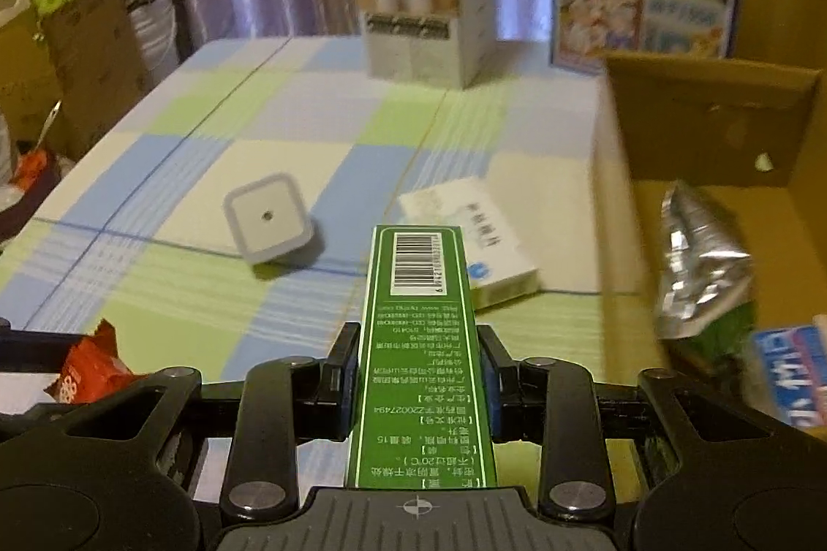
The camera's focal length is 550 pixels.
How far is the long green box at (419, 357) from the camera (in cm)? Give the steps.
Physical size ≈ 2.8 cm
Edge pixels: (358, 354), (491, 362)
Size in pixels = √((491 − 358)² + (362 − 354)²) = 133 px
Distance from the camera = focal length × physical size ÷ size in pixels = 550 × 2.8 ÷ 133 = 11.6 cm
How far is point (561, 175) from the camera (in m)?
0.507
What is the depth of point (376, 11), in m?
0.623
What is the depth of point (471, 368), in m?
0.109
